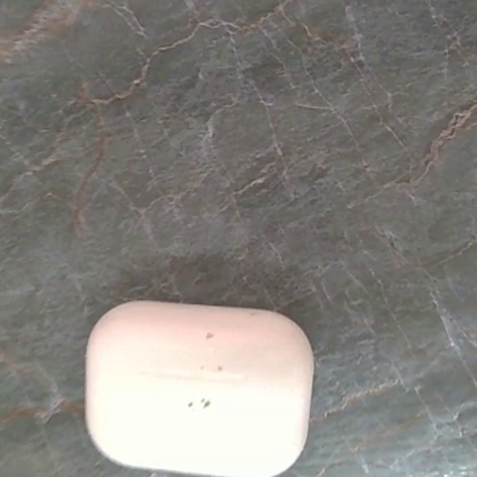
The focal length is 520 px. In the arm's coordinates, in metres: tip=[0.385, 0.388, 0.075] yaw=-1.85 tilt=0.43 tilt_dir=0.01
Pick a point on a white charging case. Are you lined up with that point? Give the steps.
White charging case: pixel (199, 388)
Spot straight below the gripper: (256, 369)
Offset right in the picture ≈ -0.014 m
Offset up in the picture ≈ -0.004 m
Picture right, in the arm's axes = (cos(yaw), sin(yaw)) = (cos(-1.85), sin(-1.85)) = (-0.276, -0.961)
Picture up, in the arm's axes = (-sin(yaw), cos(yaw)) = (0.961, -0.276)
Move = offset right * picture right + offset up * picture up = -0.014 * (-0.276, -0.961) + (-0.004) * (0.961, -0.276) = (0.000, 0.015) m
Goal = tip + move = (0.385, 0.388) + (0.000, 0.015) = (0.385, 0.403) m
Length of the move = sqrt(0.000^2 + 0.015^2) = 0.015 m
Lined up (within 0.02 m)? 0.015 < 0.02, so yes
